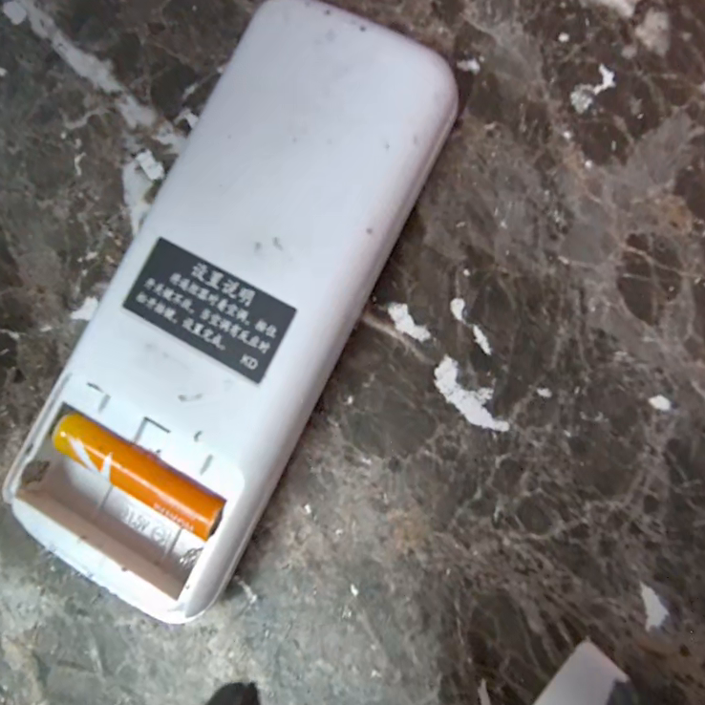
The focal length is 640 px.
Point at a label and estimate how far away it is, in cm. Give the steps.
Location: (195, 300)
Edges: (140, 274), (278, 346)
Size in pixels = √((278 - 140)² + (346 - 274)²) = 156 px
True size ≈ 3.6 cm
Distance from the camera = focal length × true size / size in pixels = 640 × 3.6 / 156 = 14.8 cm
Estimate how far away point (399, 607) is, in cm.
14.4
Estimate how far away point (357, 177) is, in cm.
14.4
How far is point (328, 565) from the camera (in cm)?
14.8
